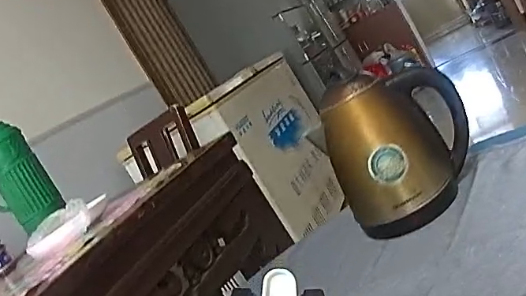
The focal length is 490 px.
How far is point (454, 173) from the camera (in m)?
0.64
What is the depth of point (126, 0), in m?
2.72
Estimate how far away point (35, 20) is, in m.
2.05
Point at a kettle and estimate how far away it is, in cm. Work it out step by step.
Location: (396, 169)
Endpoints: (374, 77), (431, 219)
Size in pixels = √((431 - 374)² + (219 - 77)²) = 153 px
True size ≈ 20.1 cm
Depth = focal length × true size / size in pixels = 490 × 20.1 / 153 = 64.4 cm
